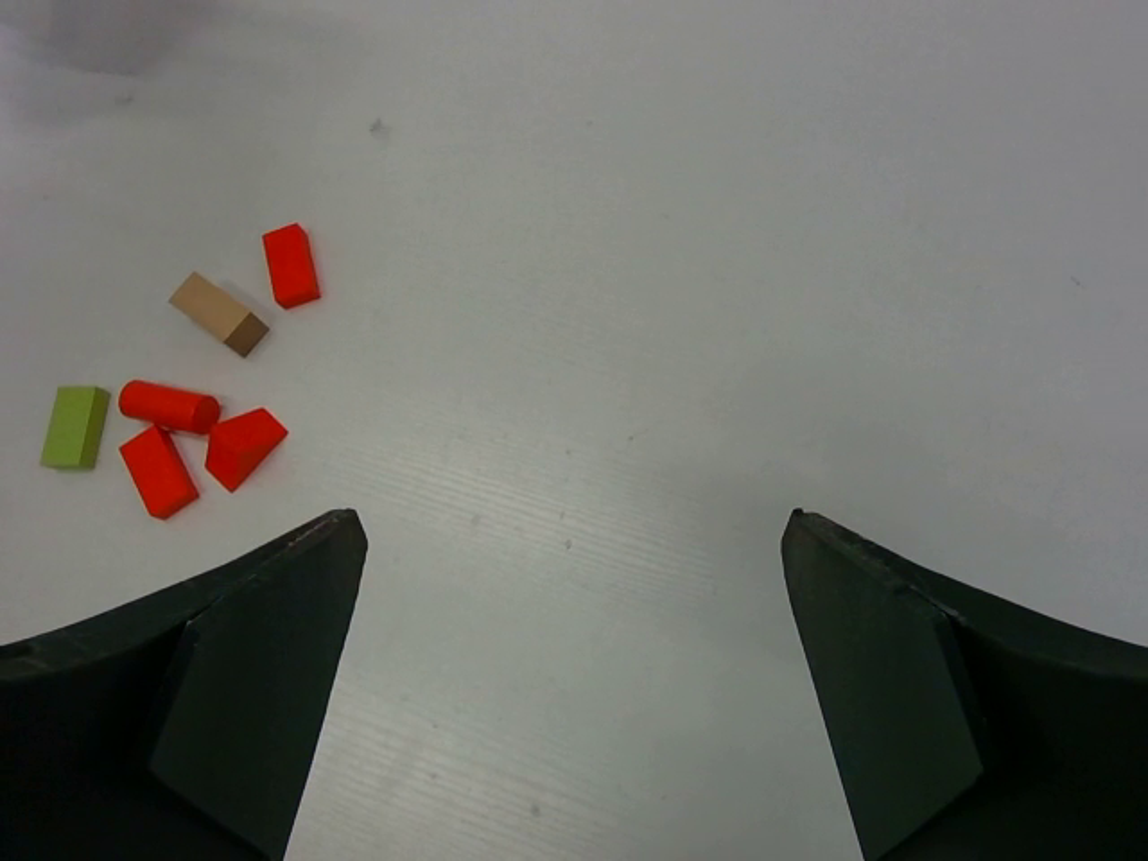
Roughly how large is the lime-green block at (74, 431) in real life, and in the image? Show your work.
True size ~ 5.2 cm
Edges: (66, 469), (85, 386)
Size in the image = sqrt((85 - 66)**2 + (469 - 386)**2) = 85 px
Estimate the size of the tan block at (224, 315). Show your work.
True size ~ 5.6 cm
Edges: (181, 285), (258, 340)
Size in the image = sqrt((258 - 181)**2 + (340 - 285)**2) = 95 px
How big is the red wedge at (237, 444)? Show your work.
True size ~ 4.8 cm
Edges: (211, 473), (268, 411)
Size in the image = sqrt((268 - 211)**2 + (473 - 411)**2) = 84 px
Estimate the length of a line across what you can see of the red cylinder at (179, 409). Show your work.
True size ~ 5.5 cm
Edges: (121, 395), (217, 419)
Size in the image = sqrt((217 - 121)**2 + (419 - 395)**2) = 99 px
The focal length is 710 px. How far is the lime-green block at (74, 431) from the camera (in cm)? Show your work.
Distance from the camera = focal length * true size / size in the image = 710 * 5.2 / 85 = 43.4 cm
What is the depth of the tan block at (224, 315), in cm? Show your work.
Distance from the camera = focal length * true size / size in the image = 710 * 5.6 / 95 = 41.9 cm
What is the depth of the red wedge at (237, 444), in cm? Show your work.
Distance from the camera = focal length * true size / size in the image = 710 * 4.8 / 84 = 40.6 cm
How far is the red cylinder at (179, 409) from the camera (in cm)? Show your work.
Distance from the camera = focal length * true size / size in the image = 710 * 5.5 / 99 = 39.4 cm
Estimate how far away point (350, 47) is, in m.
0.491
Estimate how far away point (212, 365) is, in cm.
43.1
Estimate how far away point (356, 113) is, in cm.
47.4
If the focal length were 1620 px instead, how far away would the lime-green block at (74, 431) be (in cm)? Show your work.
Distance from the camera = focal length * true size / size in the image = 1620 * 5.2 / 85 = 99.1 cm
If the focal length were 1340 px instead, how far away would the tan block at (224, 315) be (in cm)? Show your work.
Distance from the camera = focal length * true size / size in the image = 1340 * 5.6 / 95 = 79.0 cm
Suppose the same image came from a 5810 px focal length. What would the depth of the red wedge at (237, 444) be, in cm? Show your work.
Distance from the camera = focal length * true size / size in the image = 5810 * 4.8 / 84 = 332.0 cm
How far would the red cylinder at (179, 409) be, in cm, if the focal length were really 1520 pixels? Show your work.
Distance from the camera = focal length * true size / size in the image = 1520 * 5.5 / 99 = 84.4 cm
